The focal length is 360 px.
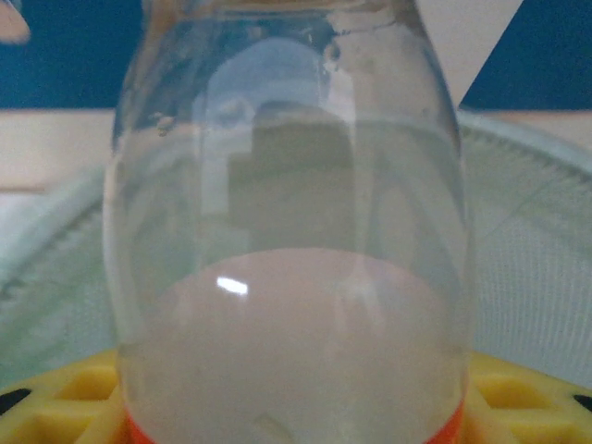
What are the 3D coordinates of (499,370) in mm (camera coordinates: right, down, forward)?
(40, 29, 70)

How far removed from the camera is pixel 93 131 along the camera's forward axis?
34.4cm

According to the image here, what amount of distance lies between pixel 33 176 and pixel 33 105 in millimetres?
127

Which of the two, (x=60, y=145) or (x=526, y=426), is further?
(x=60, y=145)

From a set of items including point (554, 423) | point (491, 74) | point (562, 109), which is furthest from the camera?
point (562, 109)

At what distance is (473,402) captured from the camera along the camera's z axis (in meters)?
0.060

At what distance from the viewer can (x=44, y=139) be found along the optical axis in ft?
1.153

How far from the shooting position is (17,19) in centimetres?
24.1

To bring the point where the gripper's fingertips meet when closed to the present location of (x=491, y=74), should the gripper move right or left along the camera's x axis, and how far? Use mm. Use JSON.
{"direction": "right", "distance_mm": 161}

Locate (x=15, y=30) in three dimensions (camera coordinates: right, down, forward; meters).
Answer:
(-0.191, -0.132, 0.248)

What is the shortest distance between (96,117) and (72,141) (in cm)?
5.2

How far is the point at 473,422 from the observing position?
58 millimetres

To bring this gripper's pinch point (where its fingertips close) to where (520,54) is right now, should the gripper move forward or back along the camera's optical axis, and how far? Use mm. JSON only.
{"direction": "forward", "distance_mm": 183}

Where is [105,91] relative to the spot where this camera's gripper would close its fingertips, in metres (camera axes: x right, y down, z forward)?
(-0.157, -0.142, 0.205)

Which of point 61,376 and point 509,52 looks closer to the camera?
point 61,376

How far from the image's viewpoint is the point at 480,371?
7.0 centimetres

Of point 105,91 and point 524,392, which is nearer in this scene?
point 524,392

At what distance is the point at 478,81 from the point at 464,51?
0.130ft

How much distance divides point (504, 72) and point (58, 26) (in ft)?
1.103

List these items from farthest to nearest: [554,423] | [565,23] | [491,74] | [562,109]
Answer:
1. [562,109]
2. [491,74]
3. [565,23]
4. [554,423]

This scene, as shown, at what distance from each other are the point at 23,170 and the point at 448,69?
440 mm

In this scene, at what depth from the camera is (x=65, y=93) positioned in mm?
300

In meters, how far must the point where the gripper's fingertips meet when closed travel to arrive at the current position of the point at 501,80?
0.309

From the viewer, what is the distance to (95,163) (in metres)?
0.388

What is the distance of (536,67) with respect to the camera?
0.951 feet

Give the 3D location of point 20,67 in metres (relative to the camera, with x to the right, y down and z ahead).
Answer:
(-0.209, -0.118, 0.275)

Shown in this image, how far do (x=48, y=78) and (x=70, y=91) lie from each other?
1.7 cm
